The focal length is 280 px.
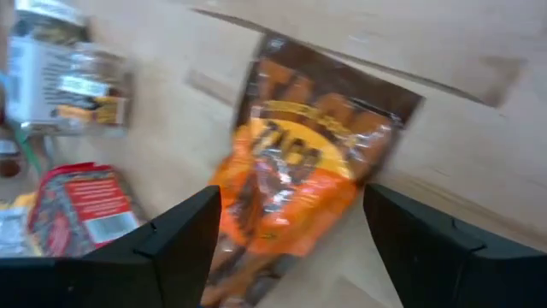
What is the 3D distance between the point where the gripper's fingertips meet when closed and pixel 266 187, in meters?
0.020

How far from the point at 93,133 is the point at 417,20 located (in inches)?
9.95

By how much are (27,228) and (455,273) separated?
0.262 m

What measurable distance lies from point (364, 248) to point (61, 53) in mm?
265

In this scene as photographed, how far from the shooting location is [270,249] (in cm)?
11.4

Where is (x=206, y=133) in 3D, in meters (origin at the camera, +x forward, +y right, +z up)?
(0.168, -0.040, 0.012)

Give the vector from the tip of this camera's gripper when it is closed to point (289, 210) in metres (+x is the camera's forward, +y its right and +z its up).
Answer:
(0.005, -0.004, -0.005)

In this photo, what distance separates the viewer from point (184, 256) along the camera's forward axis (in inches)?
2.81

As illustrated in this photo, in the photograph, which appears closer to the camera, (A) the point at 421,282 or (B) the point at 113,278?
(B) the point at 113,278

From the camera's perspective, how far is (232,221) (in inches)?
5.01

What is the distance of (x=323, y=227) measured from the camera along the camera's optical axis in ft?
0.377

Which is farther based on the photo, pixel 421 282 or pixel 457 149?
pixel 457 149

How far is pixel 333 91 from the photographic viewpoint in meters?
0.123

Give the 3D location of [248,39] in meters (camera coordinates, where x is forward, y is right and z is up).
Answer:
(0.150, -0.013, 0.061)

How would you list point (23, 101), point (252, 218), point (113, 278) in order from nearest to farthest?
point (113, 278), point (252, 218), point (23, 101)

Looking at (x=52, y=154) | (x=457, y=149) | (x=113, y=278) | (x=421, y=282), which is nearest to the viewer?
(x=113, y=278)

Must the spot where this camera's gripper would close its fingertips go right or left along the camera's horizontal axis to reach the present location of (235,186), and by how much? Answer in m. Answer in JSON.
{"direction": "left", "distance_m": 0.028}

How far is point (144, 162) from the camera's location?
0.662 ft

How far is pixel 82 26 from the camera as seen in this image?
0.237 metres

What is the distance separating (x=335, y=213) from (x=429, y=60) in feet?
0.228

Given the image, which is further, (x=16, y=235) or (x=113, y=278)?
(x=16, y=235)

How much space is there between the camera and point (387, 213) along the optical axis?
0.314 feet

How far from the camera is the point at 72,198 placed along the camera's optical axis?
0.572 ft

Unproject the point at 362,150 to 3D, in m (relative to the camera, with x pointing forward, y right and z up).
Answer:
(0.117, 0.038, 0.001)

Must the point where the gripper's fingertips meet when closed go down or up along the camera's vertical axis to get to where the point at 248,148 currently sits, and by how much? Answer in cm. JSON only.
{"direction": "up", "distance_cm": 2.0}

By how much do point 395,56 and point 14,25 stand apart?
0.925 ft
